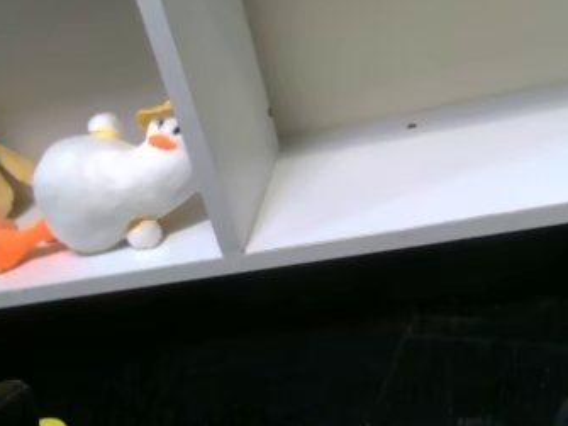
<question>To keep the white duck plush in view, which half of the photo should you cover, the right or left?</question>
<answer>right</answer>
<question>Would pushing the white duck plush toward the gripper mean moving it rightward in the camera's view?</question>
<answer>yes</answer>
